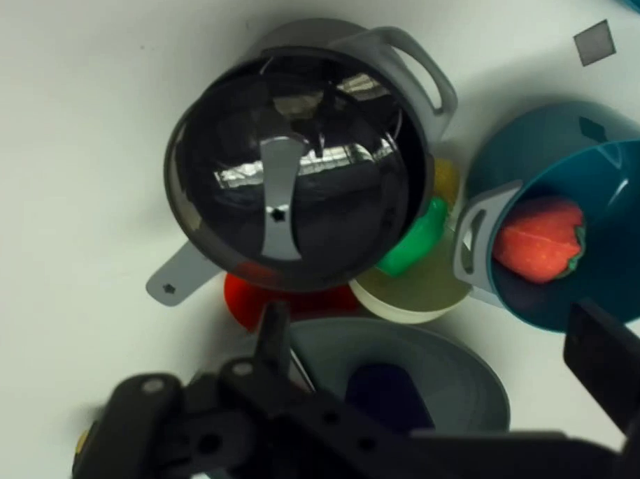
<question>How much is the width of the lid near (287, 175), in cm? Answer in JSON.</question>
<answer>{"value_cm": 10.8}</answer>
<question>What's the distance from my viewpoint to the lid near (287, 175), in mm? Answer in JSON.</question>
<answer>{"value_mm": 218}</answer>
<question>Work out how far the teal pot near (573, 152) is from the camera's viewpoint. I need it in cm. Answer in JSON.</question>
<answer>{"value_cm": 23.3}</answer>
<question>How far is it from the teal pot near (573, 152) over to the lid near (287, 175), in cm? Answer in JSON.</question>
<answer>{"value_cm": 13.0}</answer>
